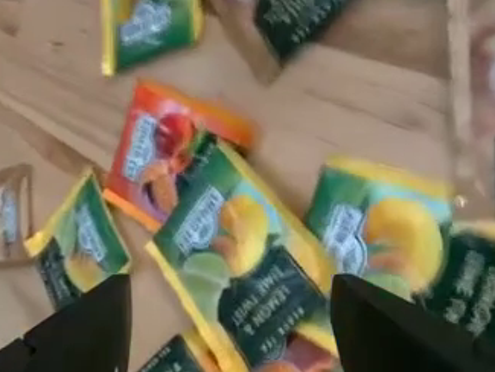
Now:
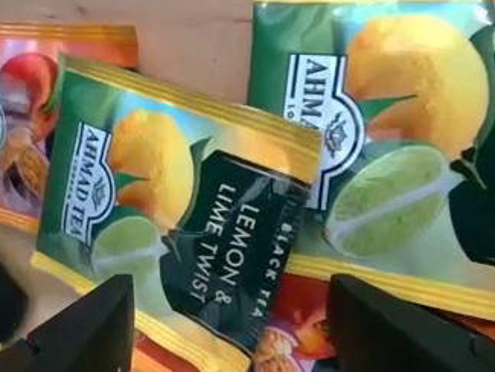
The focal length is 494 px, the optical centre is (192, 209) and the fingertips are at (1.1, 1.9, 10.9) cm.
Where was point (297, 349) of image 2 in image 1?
out of view
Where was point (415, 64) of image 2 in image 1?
[404, 229]
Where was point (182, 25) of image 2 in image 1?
[283, 131]
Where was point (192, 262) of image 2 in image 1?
[240, 301]
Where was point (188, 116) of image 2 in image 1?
[274, 214]
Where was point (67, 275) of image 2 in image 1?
[164, 265]
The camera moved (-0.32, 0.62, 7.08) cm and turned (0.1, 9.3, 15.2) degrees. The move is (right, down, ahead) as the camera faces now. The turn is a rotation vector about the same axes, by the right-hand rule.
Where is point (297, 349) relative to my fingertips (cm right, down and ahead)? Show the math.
Match in image 1: out of view, so can't triangulate
Depth by eye ~ 11.5 cm
Right of the camera = (x - centre x) * depth / focal length = (297 - 192) * 11.5 / 494 = 2.4 cm
Down from the camera = (y - centre y) * depth / focal length = (349 - 209) * 11.5 / 494 = 3.3 cm
Offset = (right, down, depth) - fingertips = (2.4, 3.3, 11.5) - (1.1, 1.9, 10.9) = (1.3, 1.4, 0.6) cm
Between the fingers? maybe
